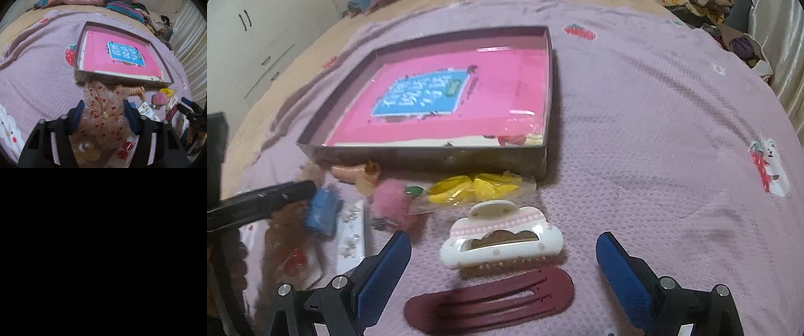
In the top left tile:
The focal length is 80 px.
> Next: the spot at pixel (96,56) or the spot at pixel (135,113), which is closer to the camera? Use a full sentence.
In this photo, of the spot at pixel (96,56) and the spot at pixel (135,113), the one closer to the camera is the spot at pixel (135,113).
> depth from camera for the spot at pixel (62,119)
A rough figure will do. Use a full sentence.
The z-distance from the camera to the spot at pixel (62,119) is 7cm.
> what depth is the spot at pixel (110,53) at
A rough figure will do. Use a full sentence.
The z-distance from the camera to the spot at pixel (110,53) is 20cm.
